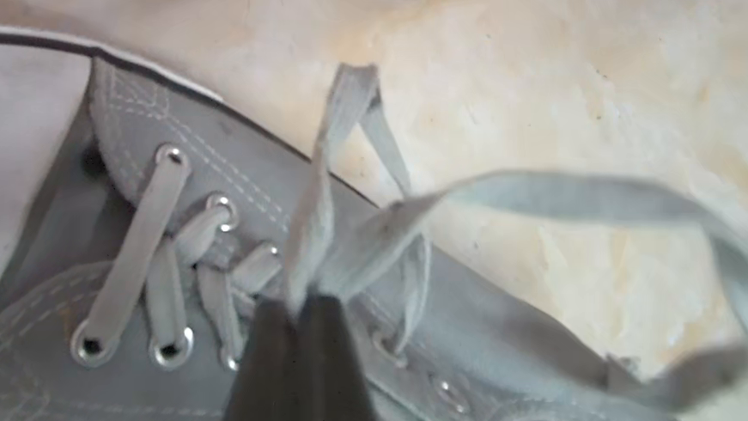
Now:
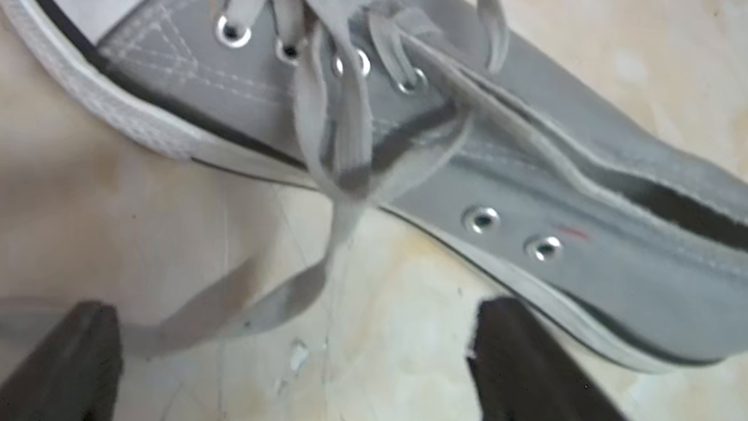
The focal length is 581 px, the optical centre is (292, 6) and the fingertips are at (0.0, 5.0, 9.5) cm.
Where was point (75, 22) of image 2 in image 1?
out of view
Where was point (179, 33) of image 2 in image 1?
[23, 362]
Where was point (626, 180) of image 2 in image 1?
out of view
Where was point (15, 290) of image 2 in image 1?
out of view
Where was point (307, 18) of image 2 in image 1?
[187, 304]
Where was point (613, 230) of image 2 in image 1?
out of view
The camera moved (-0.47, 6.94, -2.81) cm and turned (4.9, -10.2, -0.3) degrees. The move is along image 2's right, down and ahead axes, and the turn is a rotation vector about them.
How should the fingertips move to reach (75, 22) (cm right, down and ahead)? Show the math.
Same point in image 1: out of view, so can't triangulate
Estimated depth: about 14.5 cm
Right of the camera = (x - centre x) * depth / focal length = (75 - 292) * 14.5 / 581 = -5.4 cm
Down from the camera = (y - centre y) * depth / focal length = (22 - 6) * 14.5 / 581 = 0.4 cm
From the fingertips = (right, down, depth) - fingertips = (-5.4, 0.4, 14.5) - (0.0, 5.0, 9.5) = (-5.4, -4.6, 5.0) cm
Is that point where the fingertips would close? no
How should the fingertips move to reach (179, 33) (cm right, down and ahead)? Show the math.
Same point in image 1: (23, 362)
Lens distortion: small
With the camera's turn undone = (23, 362) rotated by (-4.9, 10.2, 0.3) degrees = (127, 407)
Parallax in y = 407 - 33 = 374 px
Pixels from centre = 407 - 6 = 401 px
Depth = (focal length * move down - pixels from centre * move ahead) / parallax = (581 * 6.94 - 401 * (-2.81)) / 374 = (4032.14 - (-1126.81)) / 374 = 5158.95 / 374 = 13.8 cm
Right of the camera = (x - centre x) * depth / focal length = (179 - 292) * 13.8 / 581 = -2.7 cm
Down from the camera = (y - centre y) * depth / focal length = (33 - 6) * 13.8 / 581 = 0.6 cm
From the fingertips = (right, down, depth) - fingertips = (-2.7, 0.6, 13.8) - (0.0, 5.0, 9.5) = (-2.7, -4.4, 4.3) cm
Is that point where the fingertips would close? no
